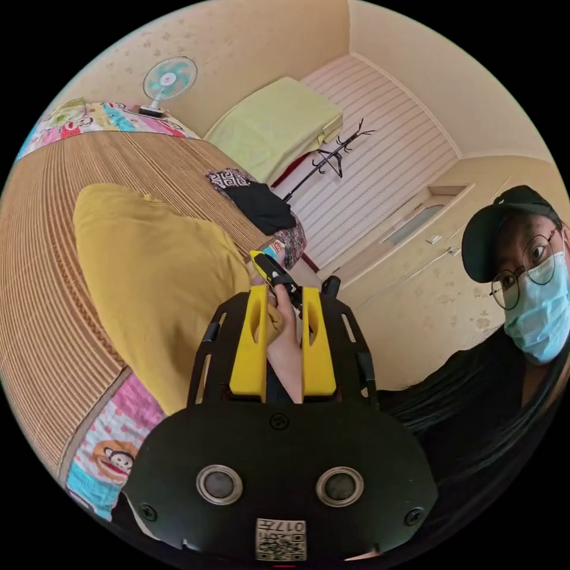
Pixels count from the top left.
<question>I'd like the distance from the camera to pixel <312, 266>.</question>
<answer>Roughly 2753 mm.</answer>
<question>Please estimate how far pixel <173, 279> lies from the yellow long sleeve at <154, 279>.</question>
<answer>Around 36 mm, point to point.</answer>
<question>How far away does the coat rack at <338, 151> sit from the point where this was shot?</question>
<answer>Close to 1594 mm.</answer>
<question>Looking at this photo, is pixel <182, 204> or the black garment at <261, 205> farther from where the picture was taken?</question>
<answer>The black garment at <261, 205>, it's more distant.</answer>
